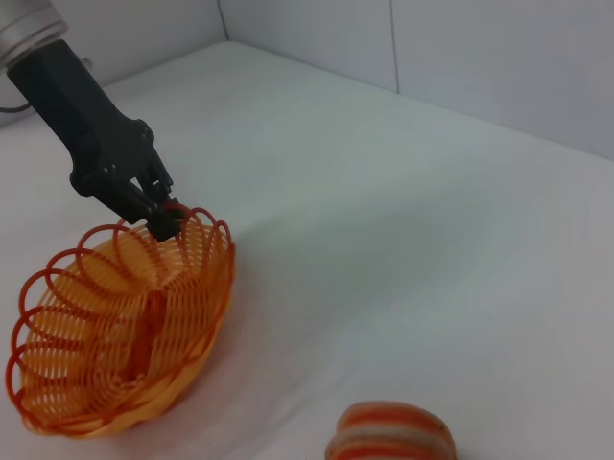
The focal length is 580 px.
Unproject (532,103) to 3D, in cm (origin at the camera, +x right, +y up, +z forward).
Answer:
(17.9, 10.5, 47.7)

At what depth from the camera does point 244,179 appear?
52.5 centimetres

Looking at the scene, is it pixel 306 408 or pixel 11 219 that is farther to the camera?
pixel 11 219

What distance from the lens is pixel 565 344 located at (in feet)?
1.010

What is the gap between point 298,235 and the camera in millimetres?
436

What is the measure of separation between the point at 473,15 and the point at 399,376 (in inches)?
12.76

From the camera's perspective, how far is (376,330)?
0.341m

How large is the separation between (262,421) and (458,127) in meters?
0.333

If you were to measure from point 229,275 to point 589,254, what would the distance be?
22.4cm

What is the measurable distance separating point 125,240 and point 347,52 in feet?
1.246

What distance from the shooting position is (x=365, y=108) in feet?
1.970

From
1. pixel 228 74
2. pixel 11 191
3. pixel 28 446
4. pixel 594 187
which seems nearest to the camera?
pixel 28 446

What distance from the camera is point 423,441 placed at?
0.241m

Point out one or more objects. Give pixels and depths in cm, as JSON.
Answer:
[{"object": "basket", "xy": [116, 334], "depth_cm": 36.2}, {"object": "pale wall", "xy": [499, 57], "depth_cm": 48.6}]

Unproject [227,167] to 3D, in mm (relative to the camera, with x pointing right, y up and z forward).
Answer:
(-81, 61, 552)

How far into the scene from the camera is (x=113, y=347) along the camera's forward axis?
355mm

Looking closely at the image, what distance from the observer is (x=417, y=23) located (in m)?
0.548

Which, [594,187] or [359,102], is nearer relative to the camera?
[594,187]
